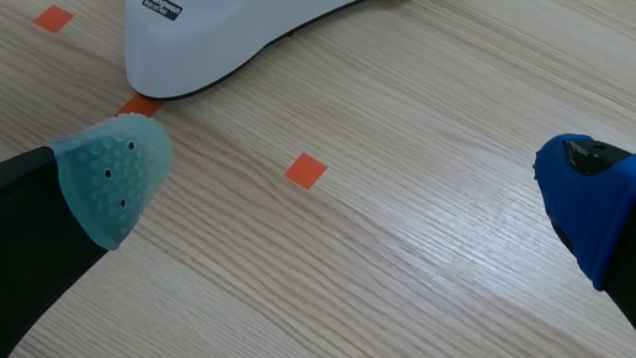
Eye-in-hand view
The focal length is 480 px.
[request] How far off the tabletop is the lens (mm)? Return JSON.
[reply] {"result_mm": 279}
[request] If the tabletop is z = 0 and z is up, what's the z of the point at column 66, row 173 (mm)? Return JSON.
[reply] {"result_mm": 193}
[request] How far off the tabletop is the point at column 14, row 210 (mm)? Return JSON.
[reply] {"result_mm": 199}
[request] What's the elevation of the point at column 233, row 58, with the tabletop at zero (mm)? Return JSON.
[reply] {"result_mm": 25}
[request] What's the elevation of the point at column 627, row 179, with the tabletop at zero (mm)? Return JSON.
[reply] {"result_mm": 204}
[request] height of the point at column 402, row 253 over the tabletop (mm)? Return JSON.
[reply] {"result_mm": 0}
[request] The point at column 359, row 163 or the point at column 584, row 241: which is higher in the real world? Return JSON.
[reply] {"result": "point at column 584, row 241"}
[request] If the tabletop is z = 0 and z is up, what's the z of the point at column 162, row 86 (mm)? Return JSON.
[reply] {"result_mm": 22}
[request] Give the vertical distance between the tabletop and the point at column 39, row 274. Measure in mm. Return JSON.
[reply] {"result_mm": 187}
